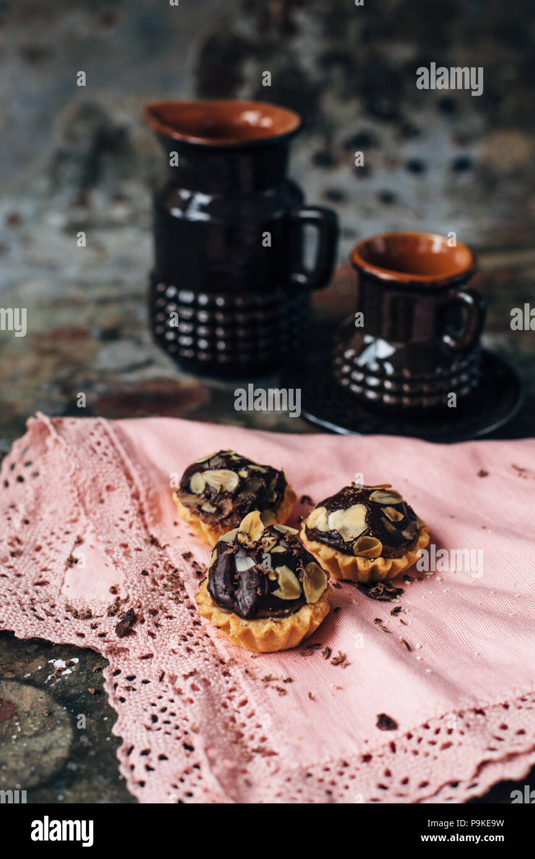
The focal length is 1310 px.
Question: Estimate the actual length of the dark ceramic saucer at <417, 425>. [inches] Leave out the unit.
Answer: 5.4

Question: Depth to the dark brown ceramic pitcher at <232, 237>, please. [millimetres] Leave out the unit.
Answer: 764

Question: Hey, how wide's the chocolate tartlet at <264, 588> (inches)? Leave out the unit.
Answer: 2.4

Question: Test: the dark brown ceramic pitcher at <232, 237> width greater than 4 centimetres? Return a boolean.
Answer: True

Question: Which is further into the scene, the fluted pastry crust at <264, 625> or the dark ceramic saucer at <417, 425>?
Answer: dark ceramic saucer

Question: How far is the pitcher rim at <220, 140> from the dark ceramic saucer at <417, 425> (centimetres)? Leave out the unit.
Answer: 19.7

